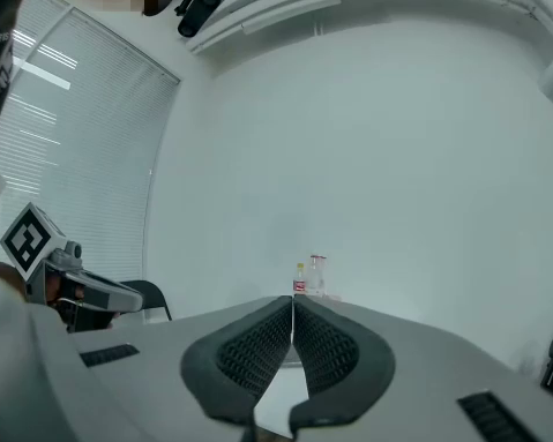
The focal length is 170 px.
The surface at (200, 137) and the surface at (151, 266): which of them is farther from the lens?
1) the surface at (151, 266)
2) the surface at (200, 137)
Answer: 2
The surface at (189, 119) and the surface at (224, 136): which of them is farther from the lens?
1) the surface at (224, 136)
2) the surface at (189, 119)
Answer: 2
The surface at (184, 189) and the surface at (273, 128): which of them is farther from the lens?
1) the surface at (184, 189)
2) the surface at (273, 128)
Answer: 1
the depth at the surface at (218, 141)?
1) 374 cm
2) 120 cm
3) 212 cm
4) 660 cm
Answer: 2
